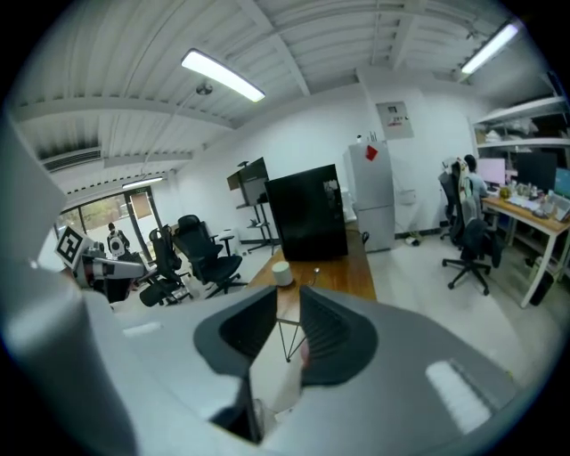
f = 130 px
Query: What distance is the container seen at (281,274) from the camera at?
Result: 57.5 centimetres.
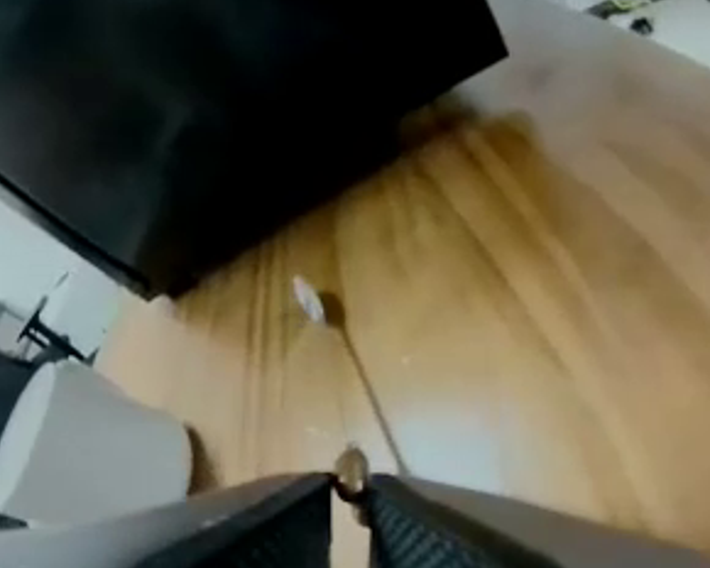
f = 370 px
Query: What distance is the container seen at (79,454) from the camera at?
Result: 13.5 centimetres.
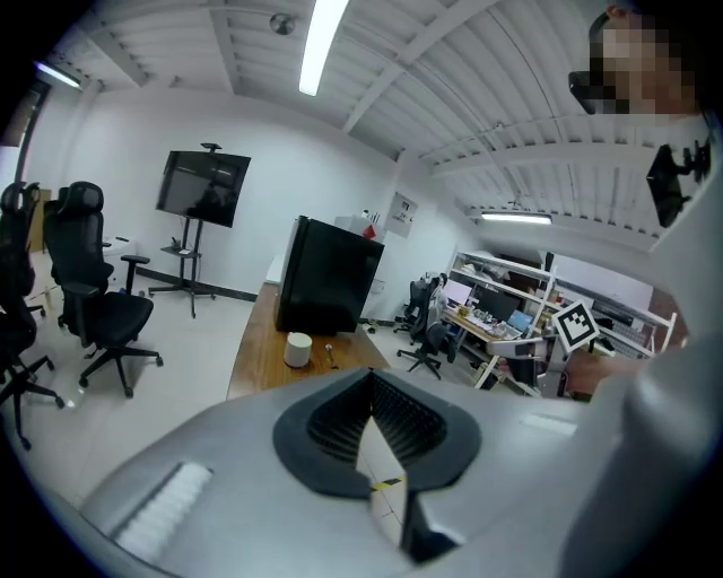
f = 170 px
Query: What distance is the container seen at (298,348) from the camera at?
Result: 50.0 centimetres.
